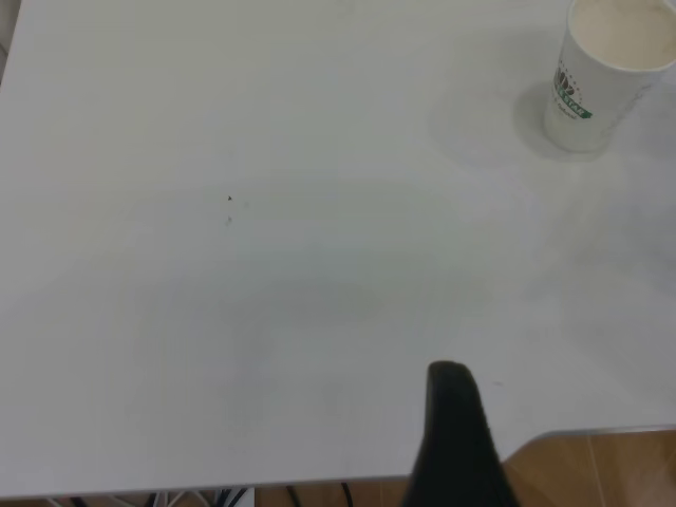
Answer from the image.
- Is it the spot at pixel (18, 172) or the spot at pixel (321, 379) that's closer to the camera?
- The spot at pixel (321, 379)
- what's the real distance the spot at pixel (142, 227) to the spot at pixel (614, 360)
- 39.3cm
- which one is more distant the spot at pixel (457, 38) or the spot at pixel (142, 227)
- The spot at pixel (457, 38)
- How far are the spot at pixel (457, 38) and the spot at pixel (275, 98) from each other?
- 19.0cm
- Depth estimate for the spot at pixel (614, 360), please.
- 49.5cm
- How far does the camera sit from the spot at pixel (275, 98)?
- 60.7cm
